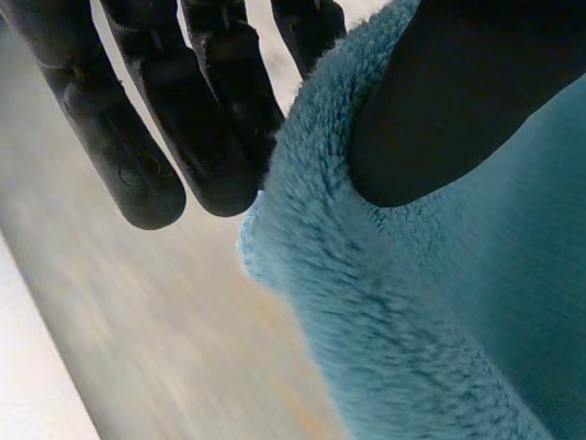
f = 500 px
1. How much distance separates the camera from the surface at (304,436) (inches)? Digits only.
22
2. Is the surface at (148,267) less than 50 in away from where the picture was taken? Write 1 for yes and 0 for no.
1
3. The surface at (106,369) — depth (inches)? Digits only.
26
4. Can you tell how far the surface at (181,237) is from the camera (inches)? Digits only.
27
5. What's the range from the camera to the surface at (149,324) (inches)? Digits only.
26
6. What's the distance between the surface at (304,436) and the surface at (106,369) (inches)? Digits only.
11
